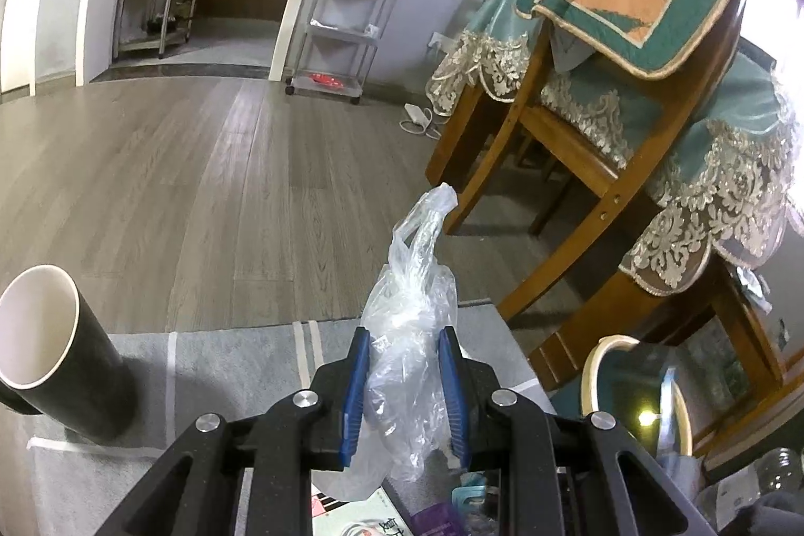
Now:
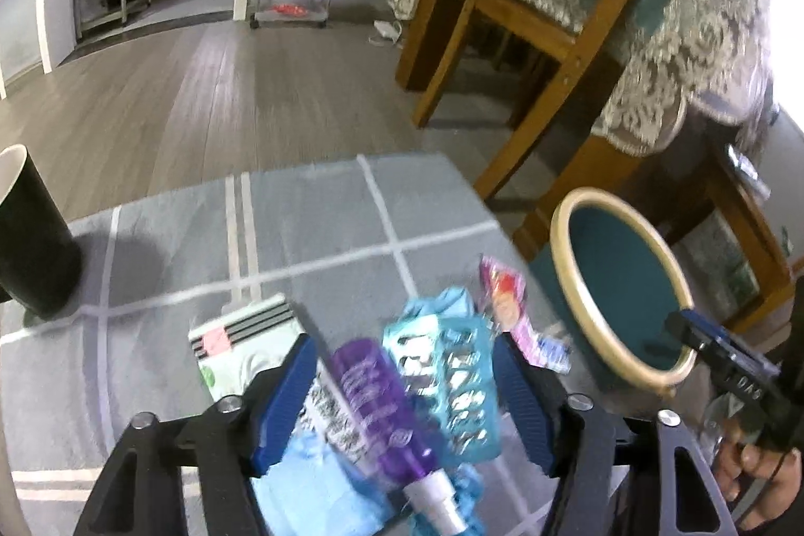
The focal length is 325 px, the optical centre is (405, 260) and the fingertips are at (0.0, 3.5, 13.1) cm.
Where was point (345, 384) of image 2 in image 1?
out of view
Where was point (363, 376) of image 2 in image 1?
out of view
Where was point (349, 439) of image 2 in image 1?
out of view
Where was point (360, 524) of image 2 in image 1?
out of view
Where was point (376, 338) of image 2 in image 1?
[446, 500]
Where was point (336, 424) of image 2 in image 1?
out of view
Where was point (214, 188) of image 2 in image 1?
[283, 335]
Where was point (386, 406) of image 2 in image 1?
out of view
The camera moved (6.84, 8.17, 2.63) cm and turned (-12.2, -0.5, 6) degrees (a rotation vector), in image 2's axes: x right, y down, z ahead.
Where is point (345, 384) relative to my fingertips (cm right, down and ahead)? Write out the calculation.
Same point in image 1: out of view, so can't triangulate
Estimated depth ≈ 17.4 cm
Right of the camera ≈ -3.4 cm
Down from the camera ≈ 7.1 cm
Offset = (right, down, depth) − fingertips = (-3.4, 7.1, 17.4) − (0.0, 3.5, 13.1) = (-3.4, 3.6, 4.3) cm
Is that point where the fingertips would close? no
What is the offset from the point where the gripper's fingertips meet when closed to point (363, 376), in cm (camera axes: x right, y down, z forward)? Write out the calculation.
Same point in image 1: out of view, so can't triangulate
Estimated depth ≈ 17.0 cm
Right of the camera ≈ -2.3 cm
Down from the camera ≈ 6.4 cm
Offset = (right, down, depth) − fingertips = (-2.3, 6.4, 17.0) − (0.0, 3.5, 13.1) = (-2.3, 2.9, 3.9) cm
Is that point where the fingertips would close? no
